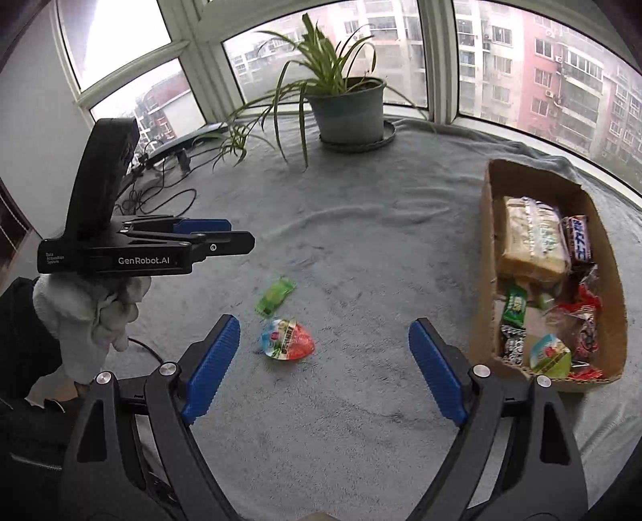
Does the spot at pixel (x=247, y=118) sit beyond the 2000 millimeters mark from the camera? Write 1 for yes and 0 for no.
0
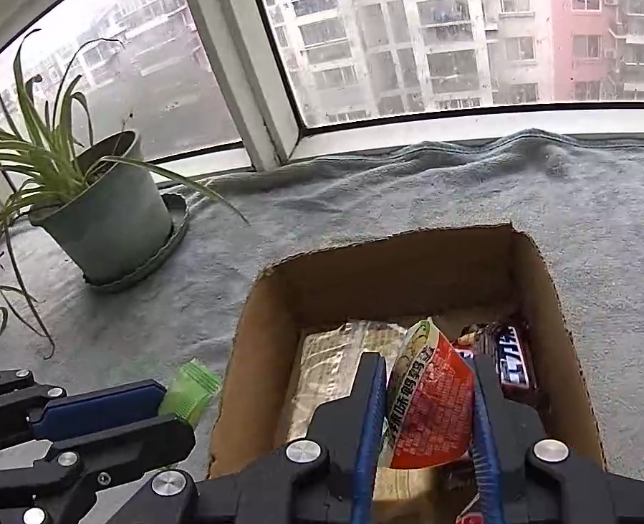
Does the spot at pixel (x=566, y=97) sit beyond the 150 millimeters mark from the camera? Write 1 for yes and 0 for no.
1
